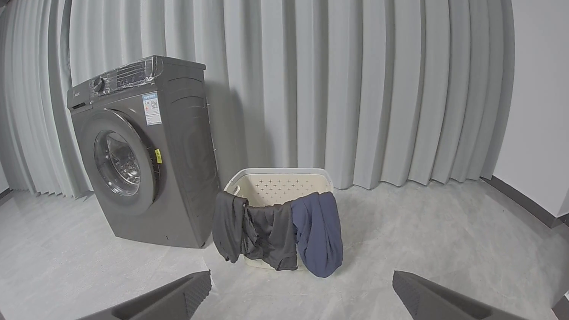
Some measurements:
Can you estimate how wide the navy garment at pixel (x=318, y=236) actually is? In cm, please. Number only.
15.0
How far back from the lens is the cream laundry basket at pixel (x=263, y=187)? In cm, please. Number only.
86.8
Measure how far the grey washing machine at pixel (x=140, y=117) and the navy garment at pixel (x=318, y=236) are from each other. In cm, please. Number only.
75.0
